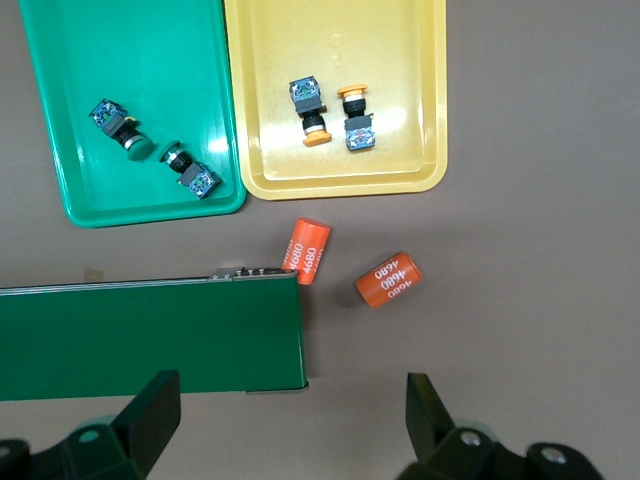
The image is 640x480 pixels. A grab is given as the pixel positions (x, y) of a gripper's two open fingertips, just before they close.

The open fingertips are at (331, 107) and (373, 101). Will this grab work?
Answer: Yes

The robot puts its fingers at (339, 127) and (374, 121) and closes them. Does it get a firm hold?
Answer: Yes

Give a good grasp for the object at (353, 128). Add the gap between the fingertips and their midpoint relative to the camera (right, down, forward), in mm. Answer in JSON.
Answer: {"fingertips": [[335, 123], [377, 115]], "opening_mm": 55, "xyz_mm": [44, -160, 505]}

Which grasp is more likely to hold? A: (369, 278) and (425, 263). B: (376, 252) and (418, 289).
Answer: B

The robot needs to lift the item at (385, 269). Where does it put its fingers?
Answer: [[377, 253], [401, 296]]

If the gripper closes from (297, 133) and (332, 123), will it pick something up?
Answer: Yes

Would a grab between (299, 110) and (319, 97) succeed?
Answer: No

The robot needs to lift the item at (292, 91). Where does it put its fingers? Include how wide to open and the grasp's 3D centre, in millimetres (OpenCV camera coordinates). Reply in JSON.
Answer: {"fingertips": [[291, 119], [334, 107]], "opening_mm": 58, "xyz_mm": [-13, -168, 504]}

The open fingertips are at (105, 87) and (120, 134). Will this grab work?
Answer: No

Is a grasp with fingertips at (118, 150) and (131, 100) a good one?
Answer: Yes

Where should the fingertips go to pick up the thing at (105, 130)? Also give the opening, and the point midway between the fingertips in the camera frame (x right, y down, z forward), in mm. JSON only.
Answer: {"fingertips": [[111, 142], [143, 115]], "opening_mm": 59, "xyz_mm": [-263, -152, 518]}

